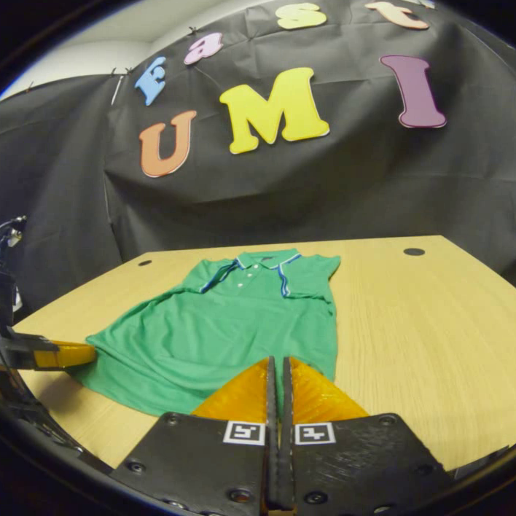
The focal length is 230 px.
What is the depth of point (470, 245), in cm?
52.7
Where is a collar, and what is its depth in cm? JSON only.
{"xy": [282, 256], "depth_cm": 58.9}
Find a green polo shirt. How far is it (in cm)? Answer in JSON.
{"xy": [246, 313], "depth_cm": 37.6}
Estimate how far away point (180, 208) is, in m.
0.831
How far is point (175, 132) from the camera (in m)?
0.736
